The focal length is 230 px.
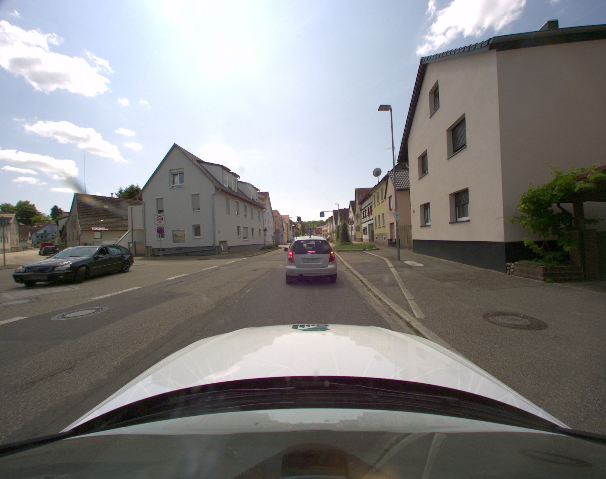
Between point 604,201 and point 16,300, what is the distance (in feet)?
54.3

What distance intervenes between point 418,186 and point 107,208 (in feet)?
153

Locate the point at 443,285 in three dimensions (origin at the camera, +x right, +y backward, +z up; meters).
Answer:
(3.66, -6.07, -1.25)

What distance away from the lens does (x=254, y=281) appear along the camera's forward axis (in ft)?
26.1

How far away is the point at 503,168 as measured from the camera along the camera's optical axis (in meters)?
6.90

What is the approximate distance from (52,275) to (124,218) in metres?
38.7

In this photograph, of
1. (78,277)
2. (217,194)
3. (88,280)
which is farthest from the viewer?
(217,194)

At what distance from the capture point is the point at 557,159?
6748mm

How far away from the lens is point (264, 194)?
41.9 m

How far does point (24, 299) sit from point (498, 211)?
1387 centimetres

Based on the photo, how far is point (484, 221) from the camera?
25.4ft

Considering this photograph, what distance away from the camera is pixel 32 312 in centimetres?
502

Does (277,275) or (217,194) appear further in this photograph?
(217,194)

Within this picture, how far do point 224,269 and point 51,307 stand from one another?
6593mm

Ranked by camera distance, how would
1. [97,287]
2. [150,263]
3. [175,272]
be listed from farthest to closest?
1. [150,263]
2. [175,272]
3. [97,287]

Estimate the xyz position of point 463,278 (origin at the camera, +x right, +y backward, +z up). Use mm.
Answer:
(4551, -6624, -1169)

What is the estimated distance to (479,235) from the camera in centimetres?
806

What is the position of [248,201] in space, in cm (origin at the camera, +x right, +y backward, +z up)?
(-778, -3000, 476)

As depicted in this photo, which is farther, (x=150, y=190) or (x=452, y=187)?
(x=150, y=190)

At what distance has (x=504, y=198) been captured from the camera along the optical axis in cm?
691

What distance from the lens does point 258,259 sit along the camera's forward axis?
17418 mm

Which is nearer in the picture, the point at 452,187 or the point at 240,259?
the point at 452,187

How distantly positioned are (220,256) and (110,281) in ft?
38.3
